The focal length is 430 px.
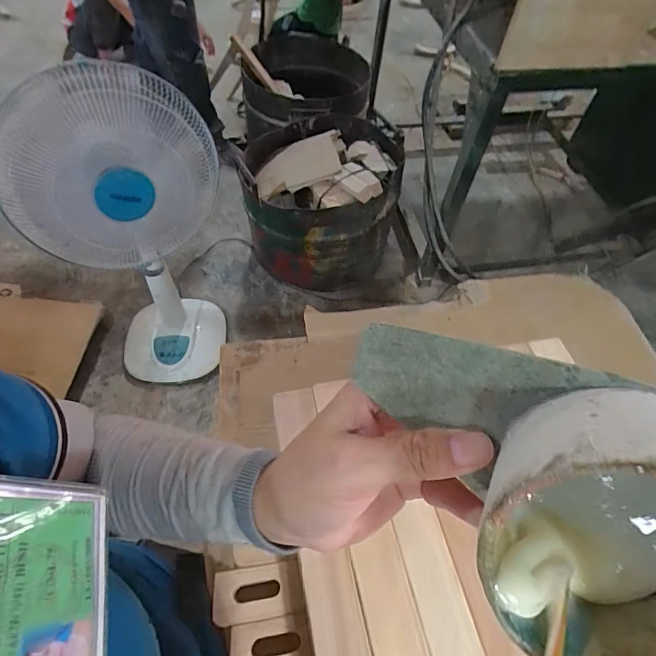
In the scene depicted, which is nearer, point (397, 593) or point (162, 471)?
point (162, 471)

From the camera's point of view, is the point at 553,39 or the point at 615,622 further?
the point at 553,39

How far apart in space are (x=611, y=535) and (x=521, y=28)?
110.9cm

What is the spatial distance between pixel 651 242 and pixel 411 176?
99.7 centimetres

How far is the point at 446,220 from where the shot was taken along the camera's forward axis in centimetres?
137.6

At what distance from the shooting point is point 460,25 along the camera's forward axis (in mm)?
1118

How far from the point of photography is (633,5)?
0.917 meters

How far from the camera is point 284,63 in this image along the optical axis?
190.4cm

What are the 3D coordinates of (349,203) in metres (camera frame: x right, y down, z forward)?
(0.068, -0.401, 1.392)

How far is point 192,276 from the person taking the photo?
1.649 metres

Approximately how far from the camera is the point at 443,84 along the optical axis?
238.6 cm

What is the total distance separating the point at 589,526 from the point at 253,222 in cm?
152.9

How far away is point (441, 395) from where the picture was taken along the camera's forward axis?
17.8 centimetres

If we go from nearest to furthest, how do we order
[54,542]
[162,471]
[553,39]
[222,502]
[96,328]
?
[54,542], [222,502], [162,471], [553,39], [96,328]

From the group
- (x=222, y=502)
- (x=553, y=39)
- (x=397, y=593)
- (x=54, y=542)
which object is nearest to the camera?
(x=54, y=542)

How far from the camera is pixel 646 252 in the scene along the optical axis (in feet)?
5.572

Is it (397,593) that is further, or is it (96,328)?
(96,328)

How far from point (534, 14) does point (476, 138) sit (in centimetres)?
26.9

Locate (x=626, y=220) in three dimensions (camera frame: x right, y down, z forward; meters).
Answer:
(0.947, -0.341, 1.372)

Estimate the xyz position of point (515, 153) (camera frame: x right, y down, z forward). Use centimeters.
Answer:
(91.2, -85.2, 211.0)

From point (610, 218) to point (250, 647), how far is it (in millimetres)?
1622

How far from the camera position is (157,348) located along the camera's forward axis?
143.4 centimetres

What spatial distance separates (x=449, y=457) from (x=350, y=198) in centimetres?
131.0
